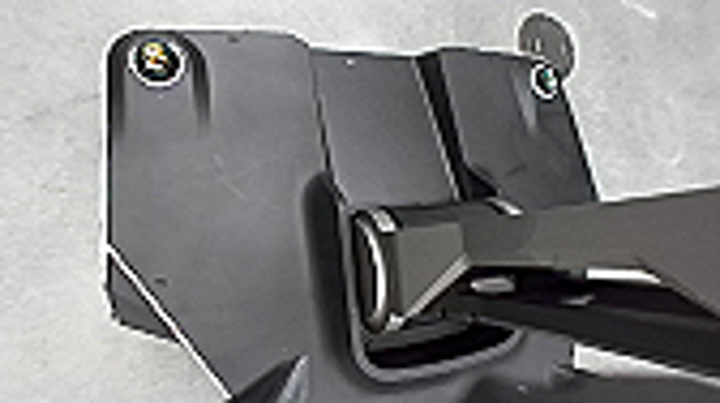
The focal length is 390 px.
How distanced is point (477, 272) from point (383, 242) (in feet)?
0.283

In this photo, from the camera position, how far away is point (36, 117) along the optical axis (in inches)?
24.76

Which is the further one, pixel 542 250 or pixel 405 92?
pixel 405 92

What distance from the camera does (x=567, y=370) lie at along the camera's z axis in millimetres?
503

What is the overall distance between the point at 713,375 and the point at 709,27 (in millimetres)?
1679

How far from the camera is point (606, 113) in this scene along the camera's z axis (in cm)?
108.2

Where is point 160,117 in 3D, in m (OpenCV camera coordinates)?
(-0.209, -0.088, 0.409)

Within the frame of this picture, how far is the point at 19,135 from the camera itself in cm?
61.8

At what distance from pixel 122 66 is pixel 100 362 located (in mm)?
487

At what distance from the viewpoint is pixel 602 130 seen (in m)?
1.070

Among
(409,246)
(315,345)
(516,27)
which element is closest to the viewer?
(409,246)

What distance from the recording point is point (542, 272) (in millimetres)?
303

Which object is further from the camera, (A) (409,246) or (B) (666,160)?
(B) (666,160)

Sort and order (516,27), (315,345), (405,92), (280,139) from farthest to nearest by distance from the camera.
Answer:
1. (516,27)
2. (405,92)
3. (280,139)
4. (315,345)

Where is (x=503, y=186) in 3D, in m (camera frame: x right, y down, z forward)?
(0.197, -0.021, 0.533)

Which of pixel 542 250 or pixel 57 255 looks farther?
pixel 57 255

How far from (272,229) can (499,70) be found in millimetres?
421

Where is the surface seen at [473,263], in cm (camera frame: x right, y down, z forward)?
(8.7, 4.7, 29.6)

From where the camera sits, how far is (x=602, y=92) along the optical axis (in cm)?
108.8

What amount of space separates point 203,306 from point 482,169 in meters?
0.381

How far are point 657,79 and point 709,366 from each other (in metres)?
1.334

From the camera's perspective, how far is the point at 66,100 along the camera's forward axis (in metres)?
0.646

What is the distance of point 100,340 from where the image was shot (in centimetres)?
62.7
